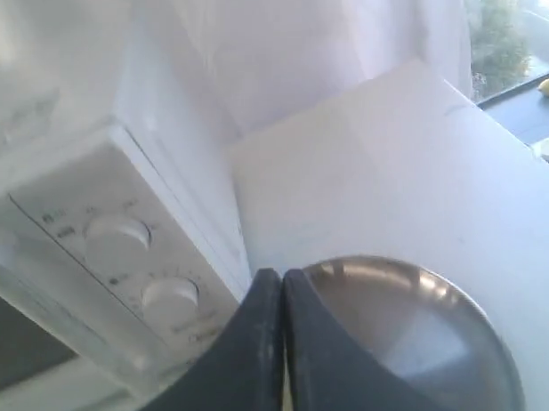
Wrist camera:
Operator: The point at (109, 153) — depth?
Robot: The camera is 28.3 centimetres from the point at (109, 153).
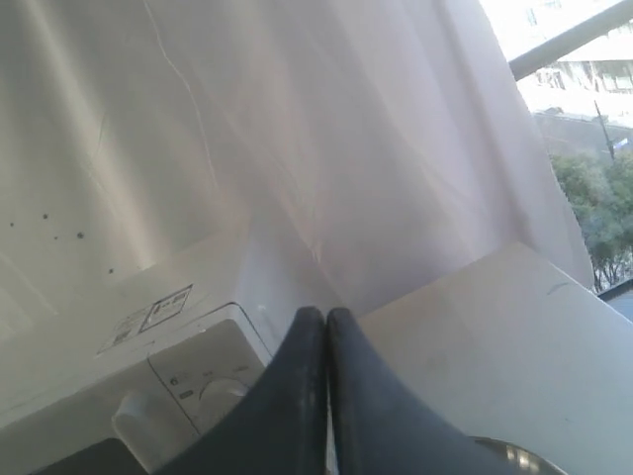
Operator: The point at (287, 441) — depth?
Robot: The camera is 6.5 centimetres from the point at (287, 441).
